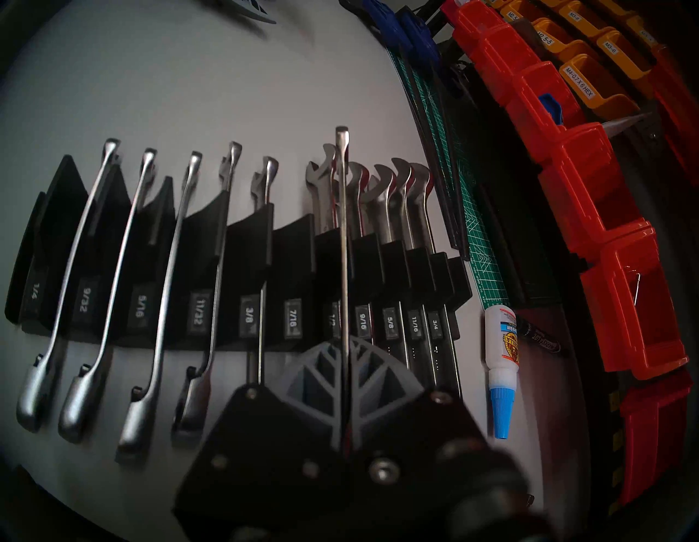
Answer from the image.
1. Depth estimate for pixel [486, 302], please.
Approximately 24.6 cm
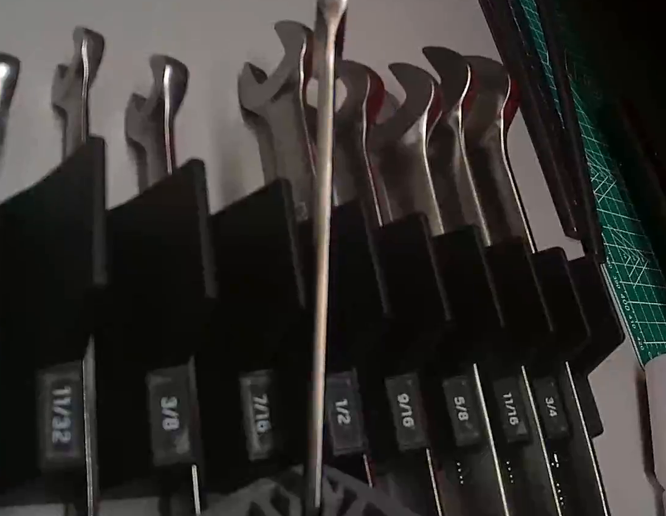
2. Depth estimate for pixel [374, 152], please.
Approximately 18.3 cm
